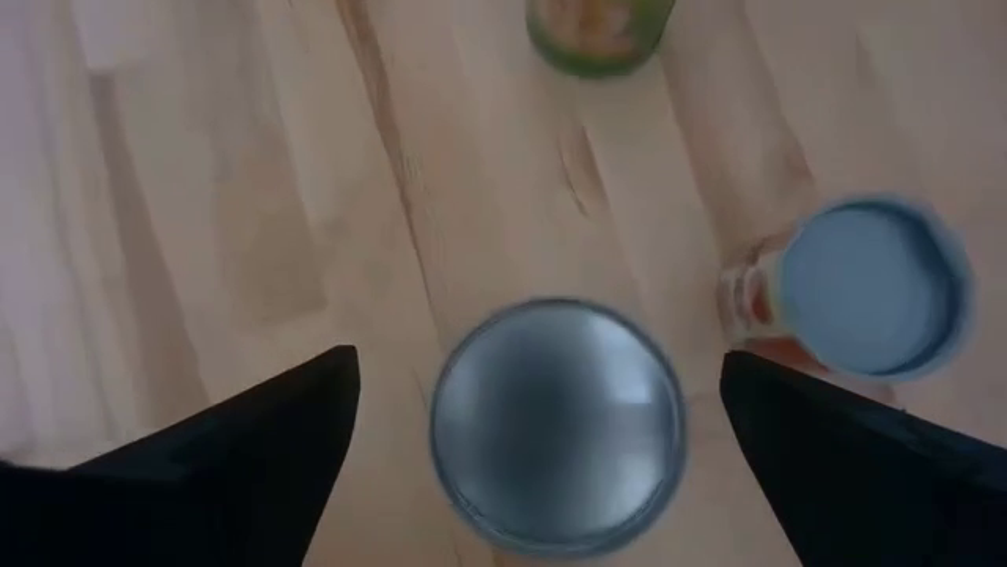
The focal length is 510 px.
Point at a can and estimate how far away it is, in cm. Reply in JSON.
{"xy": [844, 296], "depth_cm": 17.7}
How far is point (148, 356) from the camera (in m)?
0.24
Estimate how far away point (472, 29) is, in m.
0.25
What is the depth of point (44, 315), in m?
0.24
